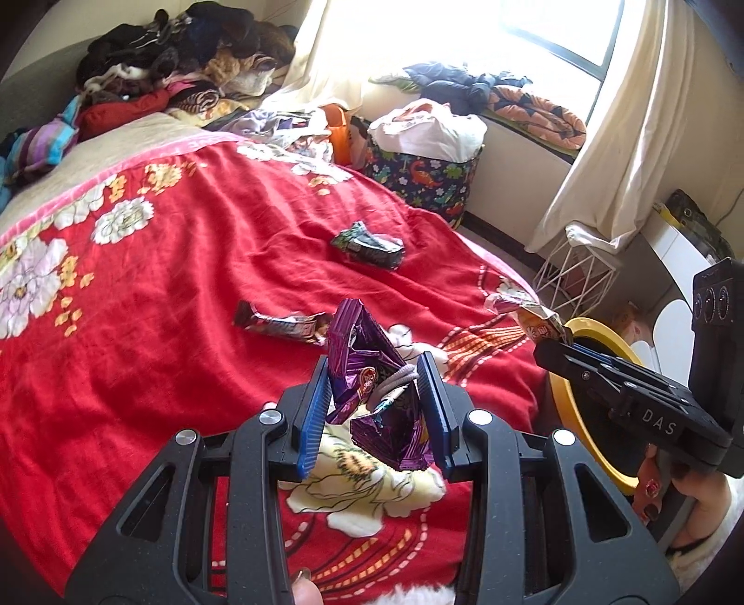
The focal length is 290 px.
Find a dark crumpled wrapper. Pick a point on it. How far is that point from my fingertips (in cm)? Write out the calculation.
Where the fingertips would meet: at (371, 370), depth ~ 13.1 cm
Dark crumpled wrapper: at (369, 244), depth ~ 31.4 cm
Forward = object depth - fingertip depth = 31.4 - 13.1 = 18.3 cm
Right of the fingertips ~ -0.2 cm
Down from the fingertips ~ -9.2 cm
Distance = sqrt(forward**2 + right**2 + down**2) = sqrt(18.3**2 + (-0.2)**2 + (-9.2)**2) = 20.5 cm
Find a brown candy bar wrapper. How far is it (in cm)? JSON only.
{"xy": [284, 323], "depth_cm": 20.8}
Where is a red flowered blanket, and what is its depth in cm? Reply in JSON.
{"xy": [186, 289], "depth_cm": 21.0}
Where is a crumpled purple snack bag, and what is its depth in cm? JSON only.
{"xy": [368, 373], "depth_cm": 10.6}
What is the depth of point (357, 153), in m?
1.543
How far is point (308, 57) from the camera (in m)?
1.188
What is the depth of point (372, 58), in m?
1.331
